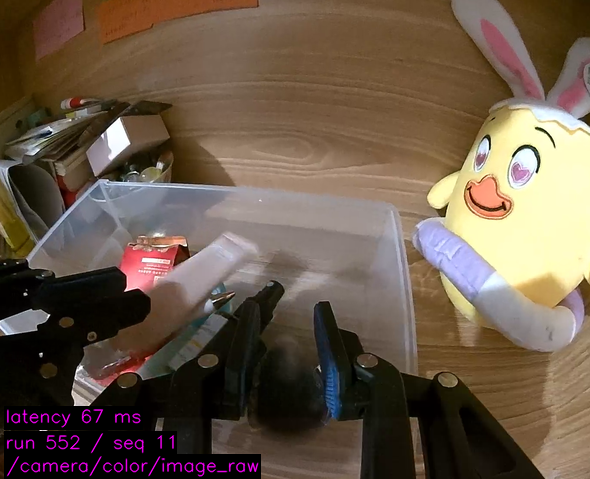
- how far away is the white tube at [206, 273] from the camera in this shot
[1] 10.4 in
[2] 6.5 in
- [2] 6.5 in
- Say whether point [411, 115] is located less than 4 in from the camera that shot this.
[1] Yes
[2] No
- [2] No
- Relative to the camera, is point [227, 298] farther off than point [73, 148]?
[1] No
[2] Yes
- [1] No
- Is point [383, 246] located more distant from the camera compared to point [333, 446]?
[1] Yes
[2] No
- [1] Yes
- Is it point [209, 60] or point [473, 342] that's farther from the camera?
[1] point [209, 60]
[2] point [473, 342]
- [1] point [209, 60]
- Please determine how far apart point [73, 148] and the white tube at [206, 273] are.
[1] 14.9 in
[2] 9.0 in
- [2] 9.0 in
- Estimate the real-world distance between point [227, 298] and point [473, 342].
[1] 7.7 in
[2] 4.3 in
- [1] 7.7 in
